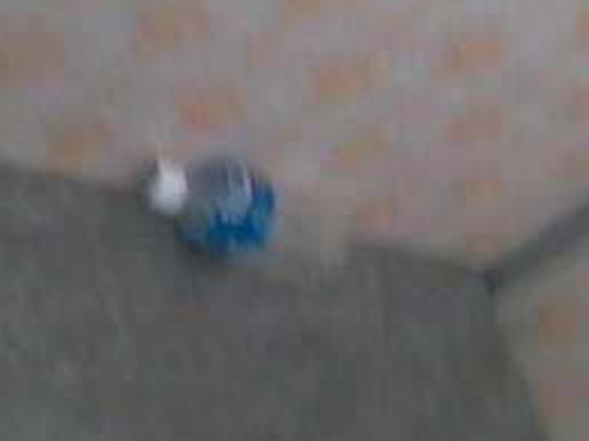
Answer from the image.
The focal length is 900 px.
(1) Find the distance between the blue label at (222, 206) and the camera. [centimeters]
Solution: 64.3cm.
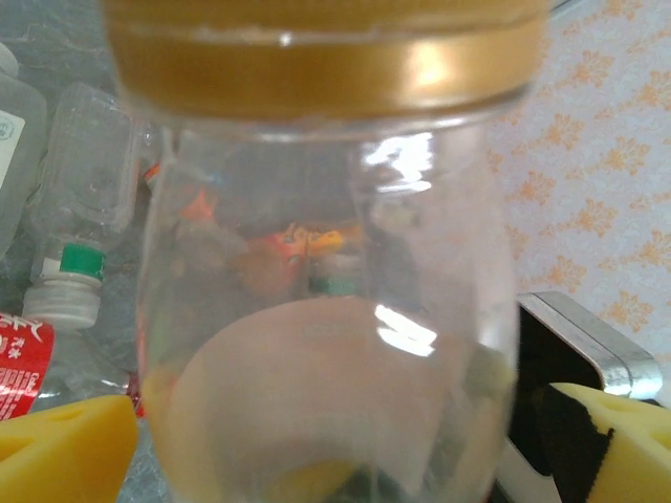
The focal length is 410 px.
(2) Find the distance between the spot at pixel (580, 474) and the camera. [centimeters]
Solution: 7.8cm.
